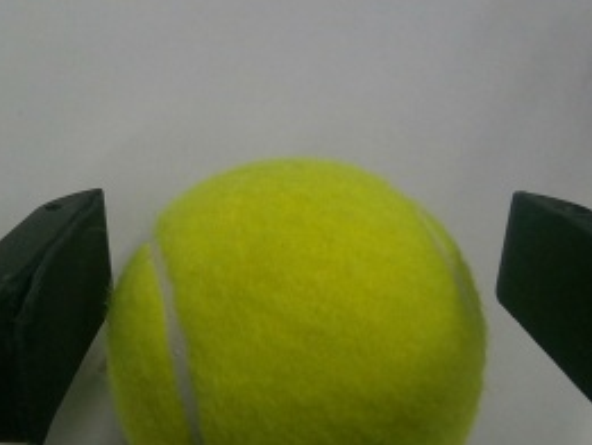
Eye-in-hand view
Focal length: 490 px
The z-distance from the camera to the spot at pixel (409, 355) is 8.0 cm.
The Euclidean distance from the spot at pixel (409, 355) to the fuzzy yellow-green tennis ball located at (300, 323) measures 1.8 cm.
For the spot at pixel (520, 430) versus the spot at pixel (434, 414), closer to the camera is the spot at pixel (434, 414).
Seen from the camera, the fuzzy yellow-green tennis ball located at (300, 323) lies at a depth of 7.7 cm.
The range from the camera to the spot at pixel (588, 80) is 20.7 cm.
The spot at pixel (361, 57) lies at a distance from the spot at pixel (588, 80) of about 10.1 cm.
In this image, the spot at pixel (361, 57) is behind the spot at pixel (227, 128) by roughly 2.8 cm.
